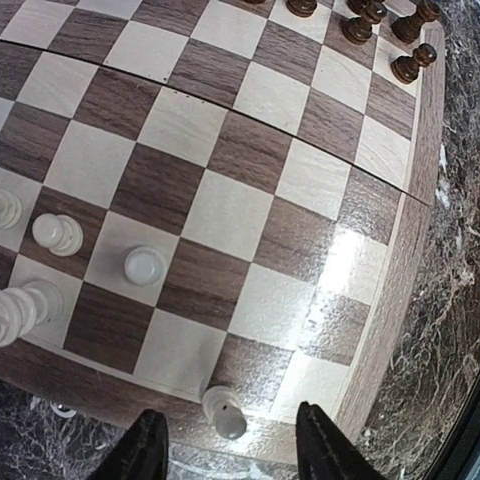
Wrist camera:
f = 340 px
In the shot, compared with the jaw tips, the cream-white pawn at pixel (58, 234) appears higher.
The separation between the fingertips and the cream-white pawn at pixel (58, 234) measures 8.0 centimetres.
